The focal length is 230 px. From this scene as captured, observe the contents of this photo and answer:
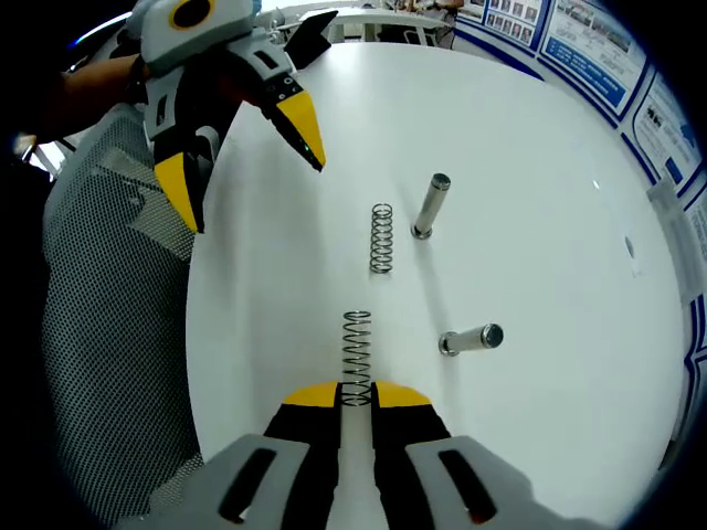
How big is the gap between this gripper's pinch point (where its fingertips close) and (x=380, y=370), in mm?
18

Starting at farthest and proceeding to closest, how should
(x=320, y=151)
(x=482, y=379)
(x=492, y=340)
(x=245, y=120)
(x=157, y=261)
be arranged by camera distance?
(x=245, y=120), (x=157, y=261), (x=482, y=379), (x=320, y=151), (x=492, y=340)

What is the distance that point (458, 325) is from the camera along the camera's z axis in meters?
0.149

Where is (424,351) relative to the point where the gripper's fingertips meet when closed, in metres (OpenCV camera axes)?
(0.040, -0.010, 0.018)

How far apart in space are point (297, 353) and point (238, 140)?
25.7cm

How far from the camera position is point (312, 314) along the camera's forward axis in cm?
15.4

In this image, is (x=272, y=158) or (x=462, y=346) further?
(x=272, y=158)

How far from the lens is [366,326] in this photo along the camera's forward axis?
150 millimetres

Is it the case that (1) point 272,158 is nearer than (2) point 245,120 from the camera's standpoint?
Yes

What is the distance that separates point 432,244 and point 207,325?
185 millimetres

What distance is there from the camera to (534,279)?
0.522 ft

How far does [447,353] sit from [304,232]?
0.450ft

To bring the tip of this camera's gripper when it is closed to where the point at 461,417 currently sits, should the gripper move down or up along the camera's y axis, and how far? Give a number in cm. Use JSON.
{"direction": "down", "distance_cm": 3.7}

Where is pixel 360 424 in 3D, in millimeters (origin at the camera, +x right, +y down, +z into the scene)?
(2, 97, 127)

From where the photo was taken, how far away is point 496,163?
206 mm

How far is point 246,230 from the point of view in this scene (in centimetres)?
17.9

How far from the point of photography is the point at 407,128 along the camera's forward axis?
0.223 m

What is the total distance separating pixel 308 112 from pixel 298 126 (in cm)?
1.1

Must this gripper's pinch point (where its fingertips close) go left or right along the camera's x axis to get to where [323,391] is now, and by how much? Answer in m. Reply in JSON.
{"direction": "left", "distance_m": 0.020}

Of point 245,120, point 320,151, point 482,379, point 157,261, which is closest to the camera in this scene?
point 320,151

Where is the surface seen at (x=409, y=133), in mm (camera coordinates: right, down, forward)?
(57, -155, 220)

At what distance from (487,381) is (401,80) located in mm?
421

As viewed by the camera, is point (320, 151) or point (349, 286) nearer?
point (320, 151)

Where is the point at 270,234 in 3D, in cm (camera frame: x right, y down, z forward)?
(-7.0, -3.1, 17.6)

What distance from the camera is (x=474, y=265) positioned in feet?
0.539

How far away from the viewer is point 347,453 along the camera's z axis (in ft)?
0.393
